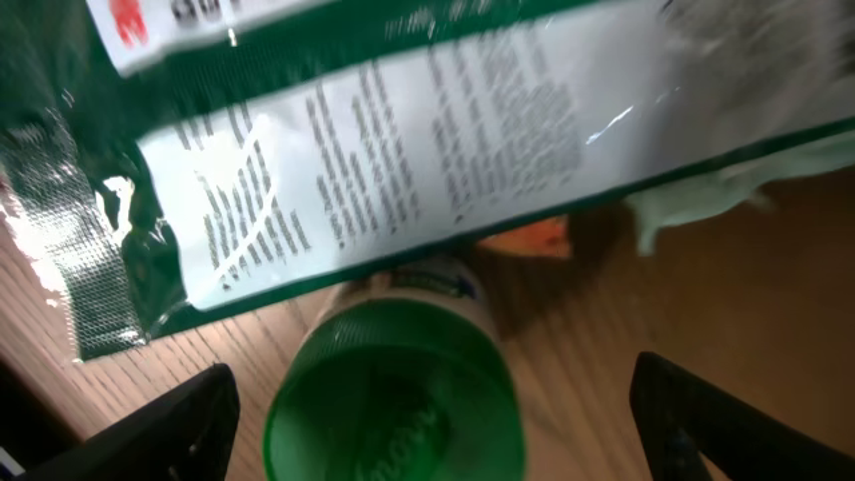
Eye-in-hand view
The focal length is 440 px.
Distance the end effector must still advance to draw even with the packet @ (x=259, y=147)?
approximately 1.6 in
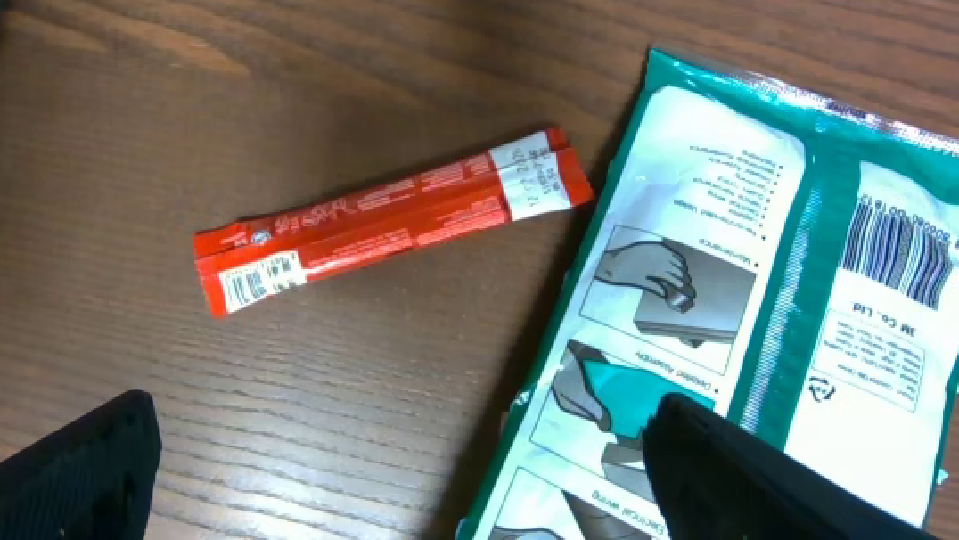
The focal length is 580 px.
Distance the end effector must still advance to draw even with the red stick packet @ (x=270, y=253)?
approximately 4.9 in
